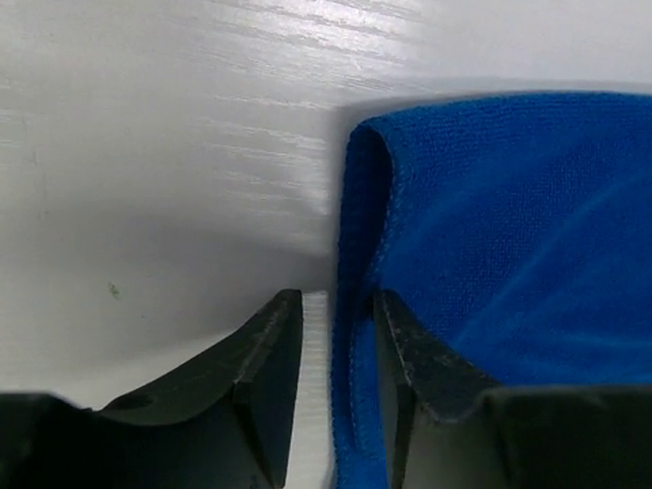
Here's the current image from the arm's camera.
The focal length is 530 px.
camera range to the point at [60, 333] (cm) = 13.0
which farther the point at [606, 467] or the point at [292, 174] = point at [292, 174]
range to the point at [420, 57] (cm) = 13.4
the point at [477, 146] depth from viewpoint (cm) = 14.2
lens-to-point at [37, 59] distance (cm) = 10.5
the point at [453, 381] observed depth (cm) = 8.0
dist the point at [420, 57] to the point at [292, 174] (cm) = 4.4
